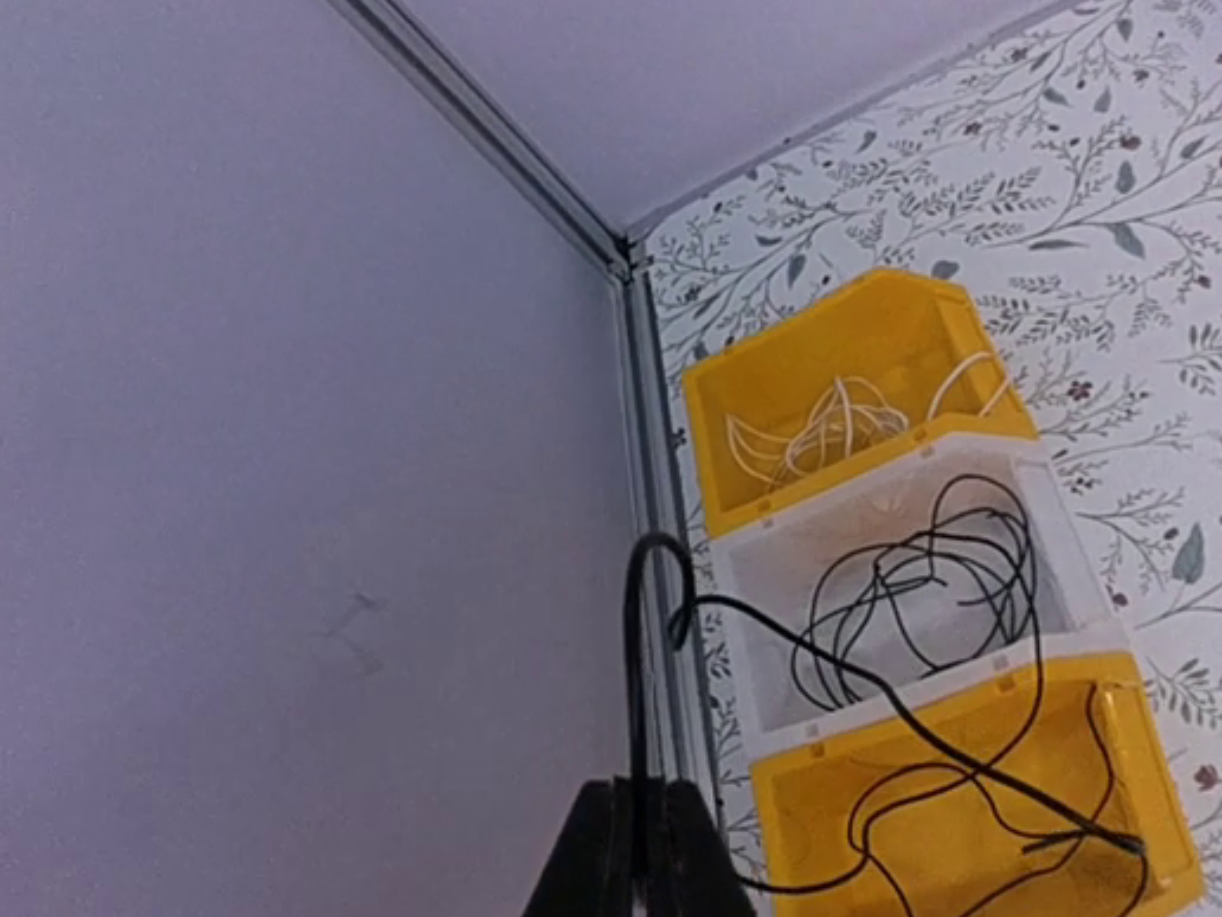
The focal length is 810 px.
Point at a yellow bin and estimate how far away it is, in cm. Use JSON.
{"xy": [898, 330], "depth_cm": 47.2}
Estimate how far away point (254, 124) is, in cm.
40.9
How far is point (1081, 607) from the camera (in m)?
0.323
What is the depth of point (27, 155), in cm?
26.6
